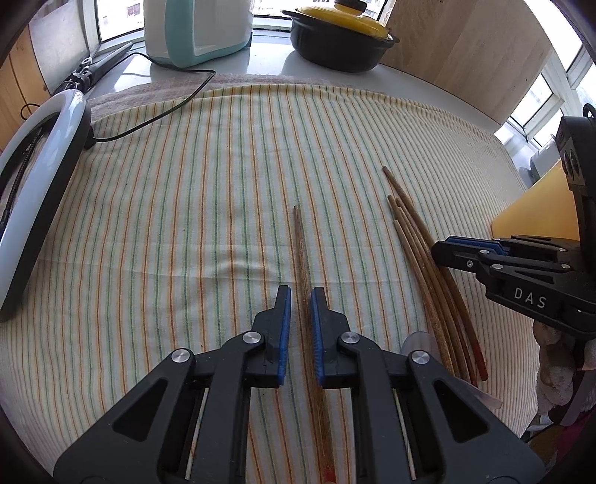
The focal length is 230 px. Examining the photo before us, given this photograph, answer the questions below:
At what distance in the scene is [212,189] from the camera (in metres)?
0.15

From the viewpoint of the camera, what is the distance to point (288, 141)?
0.18 meters

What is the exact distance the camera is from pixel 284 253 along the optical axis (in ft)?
0.46

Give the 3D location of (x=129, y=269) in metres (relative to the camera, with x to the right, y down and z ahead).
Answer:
(-0.104, 0.021, 0.112)

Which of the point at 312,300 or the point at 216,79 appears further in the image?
the point at 216,79

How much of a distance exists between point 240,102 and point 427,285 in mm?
227

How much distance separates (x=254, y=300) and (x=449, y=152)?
28.8cm

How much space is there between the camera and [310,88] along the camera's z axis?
0.21 meters

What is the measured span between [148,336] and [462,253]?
0.21 metres

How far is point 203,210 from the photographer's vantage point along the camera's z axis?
0.14m

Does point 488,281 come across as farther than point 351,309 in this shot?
No

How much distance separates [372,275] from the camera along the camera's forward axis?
0.15 meters

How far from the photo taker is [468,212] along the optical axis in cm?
19.9

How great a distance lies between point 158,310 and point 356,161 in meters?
0.18

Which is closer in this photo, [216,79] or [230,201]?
[230,201]

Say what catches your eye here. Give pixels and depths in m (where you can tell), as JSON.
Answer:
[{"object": "single chopstick", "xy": [303, 253], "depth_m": 0.142}, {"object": "black cable", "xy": [169, 111]}]

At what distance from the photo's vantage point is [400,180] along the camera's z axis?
0.19 meters

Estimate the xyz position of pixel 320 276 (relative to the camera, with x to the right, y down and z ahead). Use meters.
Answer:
(0.013, 0.025, 0.138)
